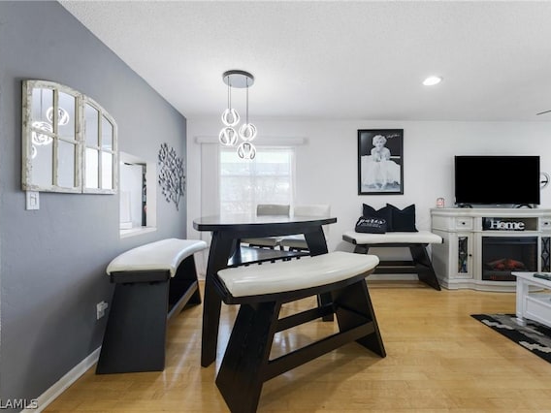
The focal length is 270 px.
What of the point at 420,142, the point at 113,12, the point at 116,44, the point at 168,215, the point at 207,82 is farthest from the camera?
the point at 420,142

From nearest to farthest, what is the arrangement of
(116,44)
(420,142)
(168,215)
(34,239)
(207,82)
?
(34,239), (116,44), (207,82), (168,215), (420,142)

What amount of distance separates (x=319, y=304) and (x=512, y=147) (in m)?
3.67

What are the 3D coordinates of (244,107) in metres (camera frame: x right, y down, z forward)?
(-0.37, -1.21, 3.27)

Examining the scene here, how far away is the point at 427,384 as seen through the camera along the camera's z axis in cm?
151

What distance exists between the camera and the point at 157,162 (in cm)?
279

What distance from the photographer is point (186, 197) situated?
3.73m

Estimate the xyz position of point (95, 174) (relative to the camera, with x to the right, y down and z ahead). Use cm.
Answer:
(-120, -21, 182)

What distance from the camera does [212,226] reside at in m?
1.53

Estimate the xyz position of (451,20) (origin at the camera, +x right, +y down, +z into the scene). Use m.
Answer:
(1.10, -1.16, 1.65)

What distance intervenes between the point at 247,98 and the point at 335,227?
204cm

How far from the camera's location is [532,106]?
10.3ft

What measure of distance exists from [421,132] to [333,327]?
299 centimetres

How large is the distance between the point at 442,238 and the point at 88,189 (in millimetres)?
3736

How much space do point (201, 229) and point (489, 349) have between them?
7.06 feet

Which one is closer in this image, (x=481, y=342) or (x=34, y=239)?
(x=34, y=239)

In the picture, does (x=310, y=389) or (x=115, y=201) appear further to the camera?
(x=115, y=201)

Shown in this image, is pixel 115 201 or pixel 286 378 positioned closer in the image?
pixel 286 378

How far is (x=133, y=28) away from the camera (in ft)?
5.77

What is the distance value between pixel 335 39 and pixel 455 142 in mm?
2853

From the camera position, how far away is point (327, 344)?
1522 millimetres

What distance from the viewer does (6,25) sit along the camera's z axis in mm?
1213

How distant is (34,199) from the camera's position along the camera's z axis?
1.35 m
